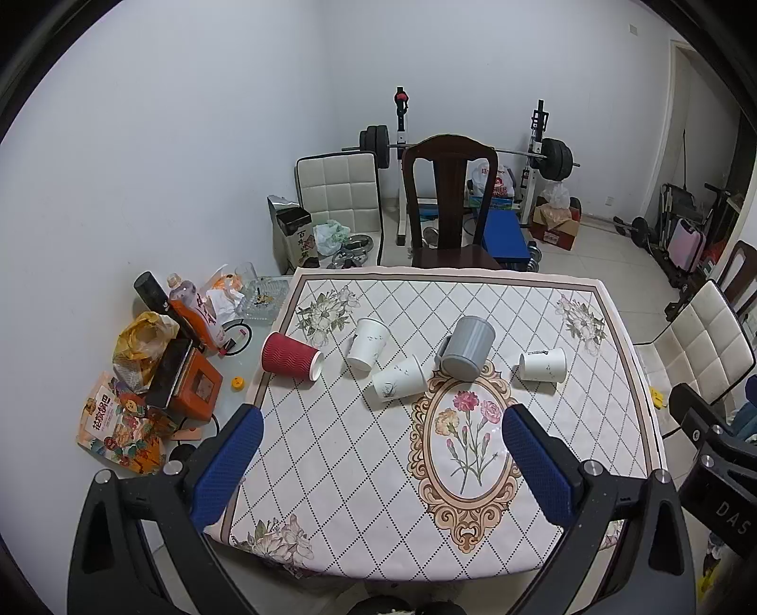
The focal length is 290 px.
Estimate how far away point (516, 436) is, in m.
0.102
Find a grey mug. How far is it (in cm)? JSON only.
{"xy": [463, 351], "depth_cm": 50.4}
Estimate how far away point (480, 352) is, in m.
0.509
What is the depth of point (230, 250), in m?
0.854
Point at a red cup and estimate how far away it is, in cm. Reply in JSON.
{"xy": [285, 355], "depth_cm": 53.3}
